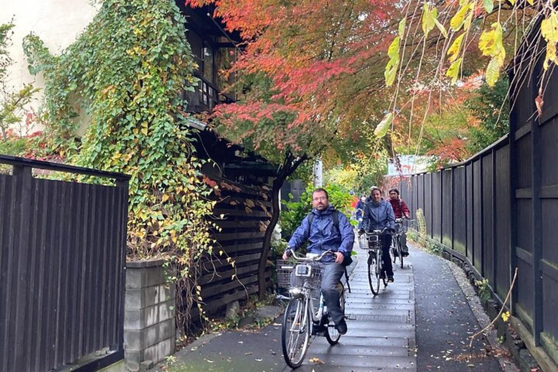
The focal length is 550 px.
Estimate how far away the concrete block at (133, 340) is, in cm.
571.5
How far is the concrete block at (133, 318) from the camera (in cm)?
573.0
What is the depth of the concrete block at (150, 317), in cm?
593.0
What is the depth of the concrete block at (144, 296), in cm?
576.2
